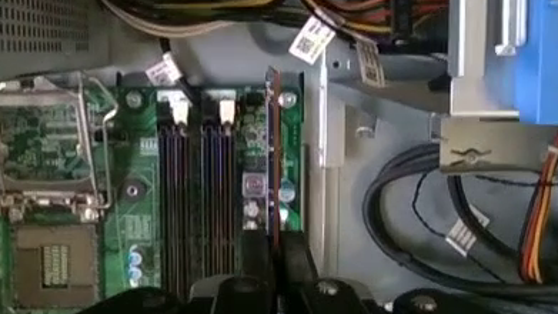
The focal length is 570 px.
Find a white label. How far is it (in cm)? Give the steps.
Location: (314, 36)
Edges: (299, 58), (324, 23)
Size in the image = sqrt((324 - 299)**2 + (58 - 23)**2) = 43 px
Real size ~ 1.8 cm
Distance = focal length * real size / size in the image = 570 * 1.8 / 43 = 23.9 cm
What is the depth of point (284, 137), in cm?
26.9
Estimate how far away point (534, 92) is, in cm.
11.5
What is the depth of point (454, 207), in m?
0.288
